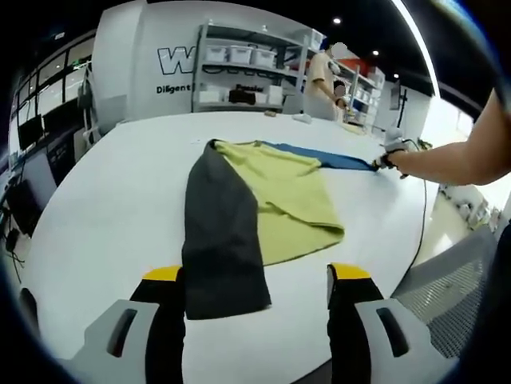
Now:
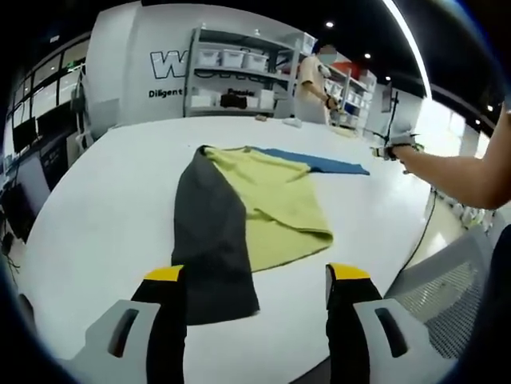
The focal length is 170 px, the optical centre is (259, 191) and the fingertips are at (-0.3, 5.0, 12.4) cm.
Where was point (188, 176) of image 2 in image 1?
[199, 169]
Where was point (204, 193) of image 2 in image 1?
[214, 186]
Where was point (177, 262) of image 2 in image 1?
[187, 255]
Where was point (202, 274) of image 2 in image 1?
[209, 269]
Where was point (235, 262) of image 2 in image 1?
[247, 256]
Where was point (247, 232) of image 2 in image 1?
[259, 225]
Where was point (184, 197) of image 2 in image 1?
[194, 190]
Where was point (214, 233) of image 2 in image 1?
[225, 226]
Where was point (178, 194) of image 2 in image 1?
[188, 188]
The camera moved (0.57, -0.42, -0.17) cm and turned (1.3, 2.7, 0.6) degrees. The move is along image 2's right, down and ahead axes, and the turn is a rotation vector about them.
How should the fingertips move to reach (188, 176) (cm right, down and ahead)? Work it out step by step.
In image 1: (199, 169)
Lens distortion: small
With the camera's turn undone = (199, 169) rotated by (-1.3, -2.7, -0.6) degrees = (190, 173)
Shift in y = 173 - 176 = -3 px, too small to triangulate
Estimated depth ≈ 32.1 cm
Right of the camera ≈ -14.2 cm
Down from the camera ≈ -3.1 cm
Offset = (right, down, depth) - fingertips = (-14.2, -3.1, 32.1) - (-0.3, 5.0, 12.4) = (-13.9, -8.1, 19.7) cm
Between the fingers? no
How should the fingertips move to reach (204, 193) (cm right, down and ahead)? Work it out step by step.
In image 1: (214, 186)
Lens distortion: small
With the camera's turn undone = (214, 186) rotated by (-1.3, -2.7, -0.6) degrees = (205, 190)
Shift in y = 190 - 193 = -3 px, too small to triangulate
Estimated depth ≈ 27.8 cm
Right of the camera ≈ -9.4 cm
Down from the camera ≈ 0.2 cm
Offset = (right, down, depth) - fingertips = (-9.4, 0.2, 27.8) - (-0.3, 5.0, 12.4) = (-9.1, -4.8, 15.4) cm
Between the fingers? no
